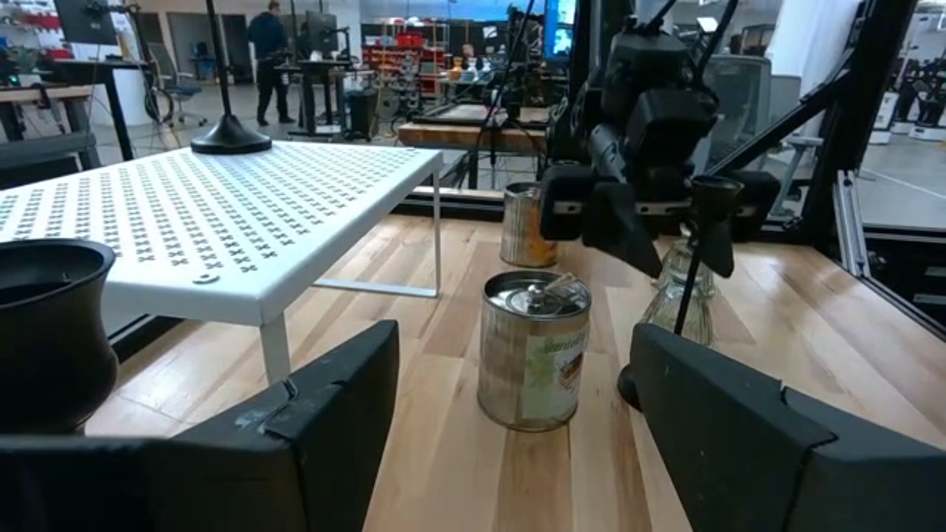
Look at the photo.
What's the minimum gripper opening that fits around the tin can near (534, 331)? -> 6.9 cm
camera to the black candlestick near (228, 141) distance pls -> 43.0 cm
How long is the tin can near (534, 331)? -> 11.2 cm
